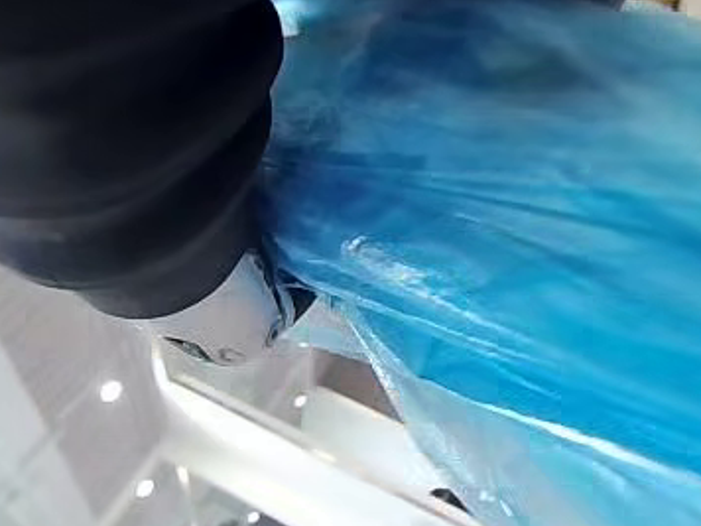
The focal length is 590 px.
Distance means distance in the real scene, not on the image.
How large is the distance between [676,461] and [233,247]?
5.5 cm

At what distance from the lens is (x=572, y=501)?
0.07m

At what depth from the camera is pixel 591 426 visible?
0.229 feet

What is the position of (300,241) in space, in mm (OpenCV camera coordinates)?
(-7, -3, 82)

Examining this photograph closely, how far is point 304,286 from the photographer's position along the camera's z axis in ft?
0.29

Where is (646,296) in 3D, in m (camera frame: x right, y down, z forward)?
(0.033, 0.004, 0.068)

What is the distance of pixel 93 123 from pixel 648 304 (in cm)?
5.9

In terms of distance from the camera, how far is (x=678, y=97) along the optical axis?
0.08m

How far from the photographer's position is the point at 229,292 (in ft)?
0.26

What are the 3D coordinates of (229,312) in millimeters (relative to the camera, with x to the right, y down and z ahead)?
(-17, 7, 82)

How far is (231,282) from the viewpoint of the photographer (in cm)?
7.9

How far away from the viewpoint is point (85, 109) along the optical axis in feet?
0.14

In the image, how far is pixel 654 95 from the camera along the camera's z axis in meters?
0.08

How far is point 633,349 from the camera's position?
0.07 meters
